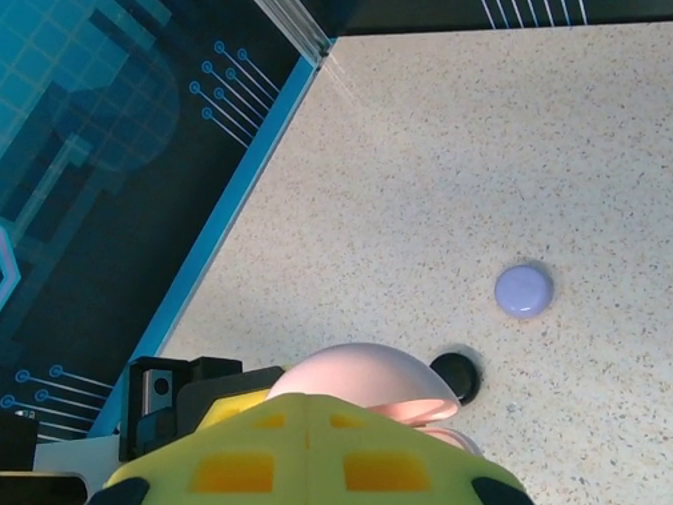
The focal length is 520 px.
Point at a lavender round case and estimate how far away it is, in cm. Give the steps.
Pixel: (525, 289)
Edge pixels: (495, 291), (552, 291)
Apparent span = 552 − 495 = 57 px
Physical span ≈ 4.8 cm
Depth = focal length × physical span ÷ apparent span = 520 × 4.8 ÷ 57 = 43.8 cm
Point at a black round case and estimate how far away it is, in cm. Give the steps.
Pixel: (455, 373)
Edge pixels: (442, 353), (476, 393)
Apparent span = √((476 − 442)² + (393 − 353)²) = 52 px
Physical span ≈ 4.5 cm
Depth = focal length × physical span ÷ apparent span = 520 × 4.5 ÷ 52 = 45.0 cm
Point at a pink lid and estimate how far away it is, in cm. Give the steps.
Pixel: (365, 379)
Edge pixels: (296, 365), (458, 398)
Apparent span = √((458 − 296)² + (398 − 365)²) = 165 px
Physical span ≈ 3.6 cm
Depth = focal length × physical span ÷ apparent span = 520 × 3.6 ÷ 165 = 11.3 cm
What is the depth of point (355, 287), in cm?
60.0
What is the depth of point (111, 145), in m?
0.70
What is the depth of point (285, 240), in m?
0.70
